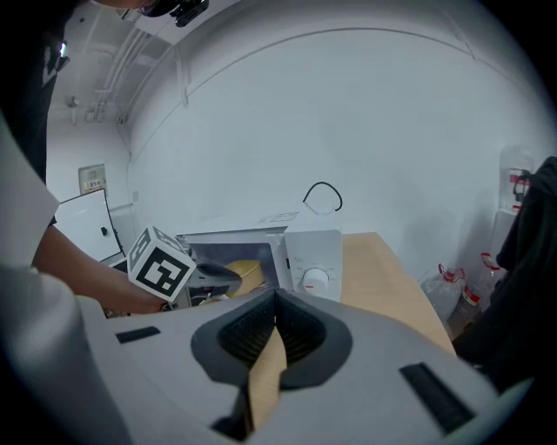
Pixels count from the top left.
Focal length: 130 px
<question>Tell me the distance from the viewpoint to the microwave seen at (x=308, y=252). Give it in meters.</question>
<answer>0.180</answer>
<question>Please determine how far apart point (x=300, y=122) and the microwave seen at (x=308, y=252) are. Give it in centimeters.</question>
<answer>72.1</answer>
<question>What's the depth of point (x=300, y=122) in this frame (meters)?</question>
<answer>0.602</answer>
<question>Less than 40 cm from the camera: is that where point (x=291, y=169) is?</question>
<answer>no</answer>
